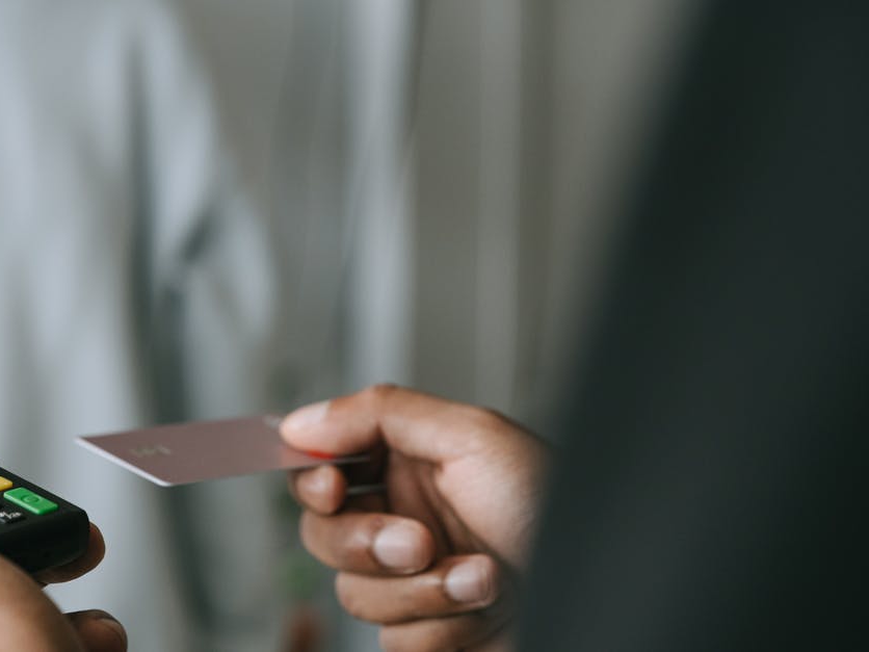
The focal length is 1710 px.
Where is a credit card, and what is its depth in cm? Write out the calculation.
Position in the image: (204, 450)
Endpoints: (77, 442), (366, 458)
Size in the image = sqrt((366 - 77)^2 + (458 - 442)^2) = 289 px
True size ≈ 9.3 cm
Distance from the camera = focal length * true size / size in the image = 1710 * 9.3 / 289 = 55.0 cm
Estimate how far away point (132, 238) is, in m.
0.70
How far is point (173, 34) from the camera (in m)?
0.70
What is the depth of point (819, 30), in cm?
27.4
